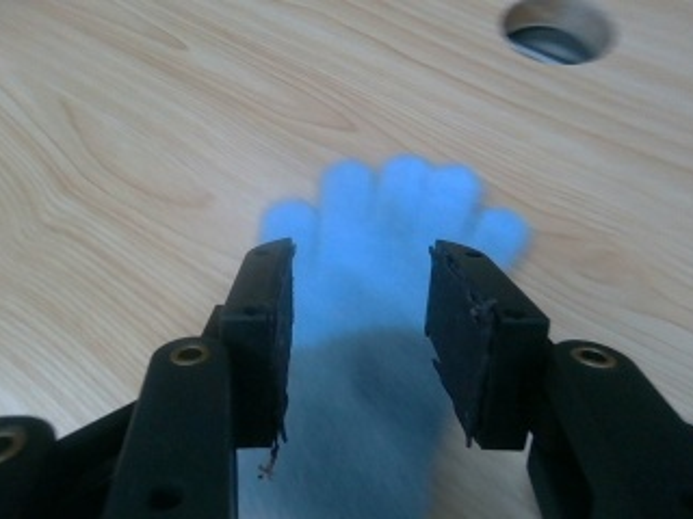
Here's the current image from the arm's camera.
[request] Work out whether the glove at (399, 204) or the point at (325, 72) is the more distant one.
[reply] The point at (325, 72) is the more distant one.
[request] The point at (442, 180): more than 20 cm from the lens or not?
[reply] Nope
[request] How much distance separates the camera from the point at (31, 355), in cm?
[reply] Looks like 14.9 cm.
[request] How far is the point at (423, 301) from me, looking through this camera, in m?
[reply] The camera is 0.140 m from the point at (423, 301).
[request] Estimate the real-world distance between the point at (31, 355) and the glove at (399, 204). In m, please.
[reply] About 0.134 m, straight-line.
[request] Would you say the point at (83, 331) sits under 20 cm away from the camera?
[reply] Yep
